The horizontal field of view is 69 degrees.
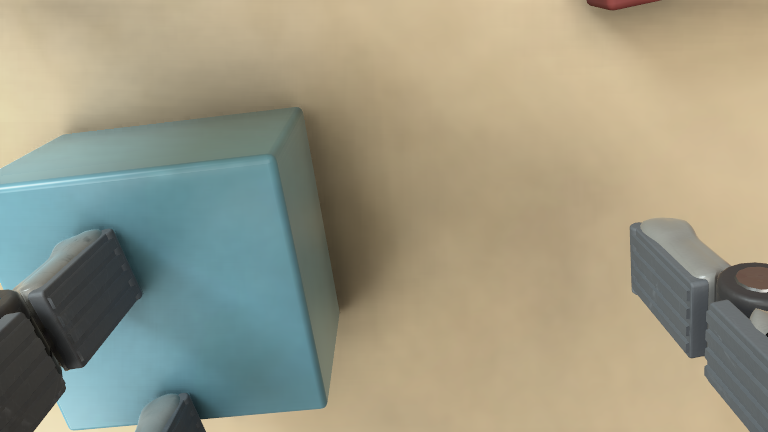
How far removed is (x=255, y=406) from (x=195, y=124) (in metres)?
0.09

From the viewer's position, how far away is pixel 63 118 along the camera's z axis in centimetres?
18.1

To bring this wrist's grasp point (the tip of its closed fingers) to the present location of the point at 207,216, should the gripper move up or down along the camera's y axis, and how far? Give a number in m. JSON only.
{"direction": "up", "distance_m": 0.023}

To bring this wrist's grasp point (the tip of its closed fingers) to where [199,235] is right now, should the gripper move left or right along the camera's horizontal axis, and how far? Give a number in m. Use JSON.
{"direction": "left", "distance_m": 0.048}

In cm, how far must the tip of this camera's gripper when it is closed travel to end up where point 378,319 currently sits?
6.2

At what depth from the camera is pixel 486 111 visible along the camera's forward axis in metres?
0.18

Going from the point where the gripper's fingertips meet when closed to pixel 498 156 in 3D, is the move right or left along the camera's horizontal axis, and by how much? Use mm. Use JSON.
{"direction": "right", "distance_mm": 37}

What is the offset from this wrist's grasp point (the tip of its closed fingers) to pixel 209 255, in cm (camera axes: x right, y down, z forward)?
(-4.6, -1.3, -0.8)

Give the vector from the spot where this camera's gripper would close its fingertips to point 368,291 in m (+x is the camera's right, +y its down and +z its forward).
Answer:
(-0.007, 0.005, 0.055)

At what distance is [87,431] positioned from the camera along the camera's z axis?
237 mm

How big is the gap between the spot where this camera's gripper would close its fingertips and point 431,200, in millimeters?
51

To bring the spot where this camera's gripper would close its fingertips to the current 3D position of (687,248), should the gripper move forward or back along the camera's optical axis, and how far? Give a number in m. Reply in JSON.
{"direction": "back", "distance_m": 0.026}

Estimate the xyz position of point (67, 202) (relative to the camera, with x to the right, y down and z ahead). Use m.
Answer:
(-0.078, -0.003, 0.139)

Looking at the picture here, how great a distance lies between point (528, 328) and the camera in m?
0.21

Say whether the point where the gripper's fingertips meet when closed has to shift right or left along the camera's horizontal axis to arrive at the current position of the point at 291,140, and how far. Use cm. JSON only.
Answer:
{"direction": "left", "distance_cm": 2.7}

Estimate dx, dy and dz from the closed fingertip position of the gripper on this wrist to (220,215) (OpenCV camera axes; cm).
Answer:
(-4.2, -2.3, -1.3)

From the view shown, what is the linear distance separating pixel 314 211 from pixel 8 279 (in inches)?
3.33

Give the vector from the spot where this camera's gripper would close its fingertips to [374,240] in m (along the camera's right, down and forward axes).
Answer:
(-0.005, -0.014, 0.046)

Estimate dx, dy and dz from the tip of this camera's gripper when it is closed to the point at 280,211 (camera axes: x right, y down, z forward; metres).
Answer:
(-0.027, -0.024, -0.013)

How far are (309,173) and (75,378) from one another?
0.09 m
